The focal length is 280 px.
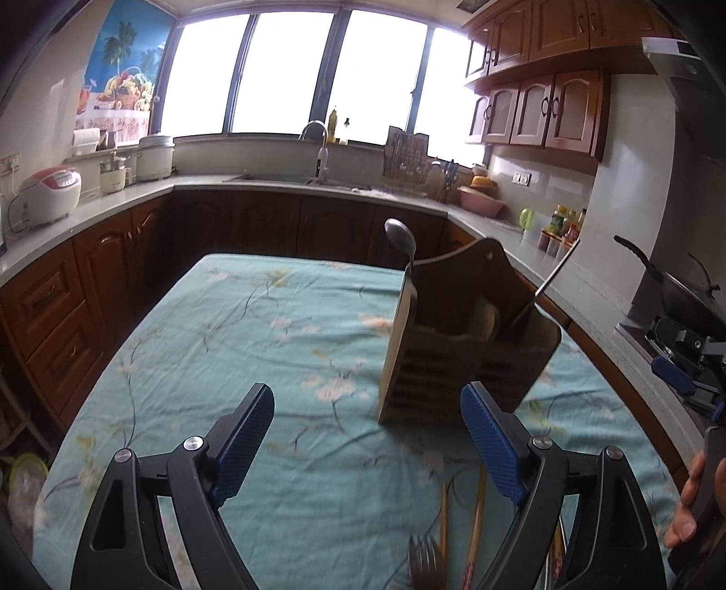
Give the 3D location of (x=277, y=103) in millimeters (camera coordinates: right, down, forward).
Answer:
(-574, -1274, 1481)

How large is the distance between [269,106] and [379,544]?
205.7 centimetres

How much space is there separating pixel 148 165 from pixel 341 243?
1227 millimetres

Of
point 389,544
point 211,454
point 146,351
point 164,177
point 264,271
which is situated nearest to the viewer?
point 211,454

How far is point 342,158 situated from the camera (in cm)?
160.4

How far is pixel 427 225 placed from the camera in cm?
123.6

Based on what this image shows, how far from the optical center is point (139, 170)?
3.683 feet

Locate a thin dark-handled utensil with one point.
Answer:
(558, 268)

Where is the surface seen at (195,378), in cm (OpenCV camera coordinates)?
(-18.0, 8.3, 25.8)

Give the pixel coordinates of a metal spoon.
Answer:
(402, 241)

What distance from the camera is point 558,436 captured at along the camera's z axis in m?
0.254

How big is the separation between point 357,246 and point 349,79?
1215mm

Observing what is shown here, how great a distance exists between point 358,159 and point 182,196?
3.434 feet

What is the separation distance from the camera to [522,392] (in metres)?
0.223

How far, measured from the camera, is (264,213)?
3.677ft

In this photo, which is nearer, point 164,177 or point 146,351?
point 146,351

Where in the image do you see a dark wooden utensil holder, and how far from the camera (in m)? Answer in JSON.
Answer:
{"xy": [458, 345], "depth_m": 0.206}

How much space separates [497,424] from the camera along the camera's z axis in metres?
0.081

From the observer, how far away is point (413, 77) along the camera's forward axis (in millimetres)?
1459

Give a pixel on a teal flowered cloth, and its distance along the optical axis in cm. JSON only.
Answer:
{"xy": [254, 327], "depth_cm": 35.2}

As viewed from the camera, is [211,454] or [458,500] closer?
[211,454]

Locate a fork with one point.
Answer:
(424, 563)
